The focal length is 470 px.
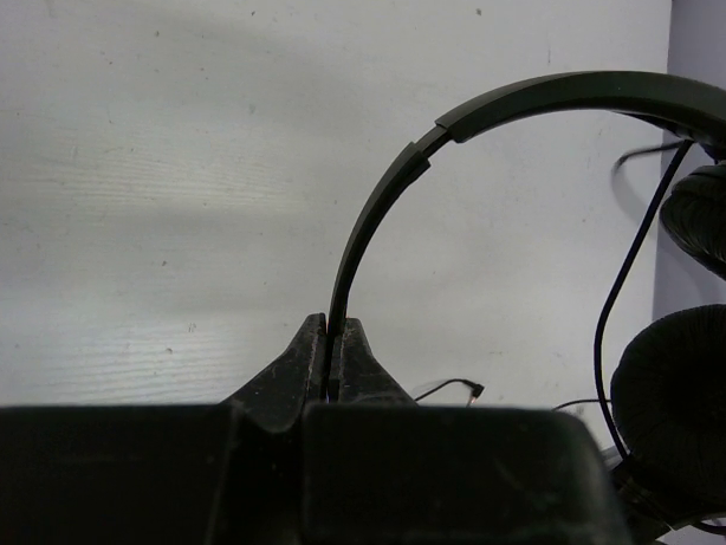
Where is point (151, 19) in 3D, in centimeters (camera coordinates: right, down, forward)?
(-12.7, -15.2, 27.4)

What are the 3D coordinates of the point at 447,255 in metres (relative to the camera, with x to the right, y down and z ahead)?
(0.077, -0.015, 0.429)

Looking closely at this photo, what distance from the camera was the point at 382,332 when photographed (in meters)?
0.391

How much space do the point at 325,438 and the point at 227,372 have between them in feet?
0.985

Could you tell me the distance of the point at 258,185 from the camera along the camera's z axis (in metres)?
0.320

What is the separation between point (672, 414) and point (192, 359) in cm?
26.0

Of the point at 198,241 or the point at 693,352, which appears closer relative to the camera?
the point at 693,352

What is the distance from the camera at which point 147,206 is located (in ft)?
0.916

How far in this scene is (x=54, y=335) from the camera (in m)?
0.255

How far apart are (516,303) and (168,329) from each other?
34.7 centimetres

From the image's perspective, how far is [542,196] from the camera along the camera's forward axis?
505mm

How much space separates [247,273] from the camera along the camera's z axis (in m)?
0.319

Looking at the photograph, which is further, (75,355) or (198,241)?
(198,241)

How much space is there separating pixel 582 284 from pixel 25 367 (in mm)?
551

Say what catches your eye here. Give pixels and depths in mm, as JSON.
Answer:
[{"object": "thin headband", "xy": [374, 212], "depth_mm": 119}]

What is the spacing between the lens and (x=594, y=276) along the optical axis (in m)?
0.577

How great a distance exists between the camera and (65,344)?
259 millimetres

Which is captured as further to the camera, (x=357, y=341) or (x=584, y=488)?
(x=357, y=341)
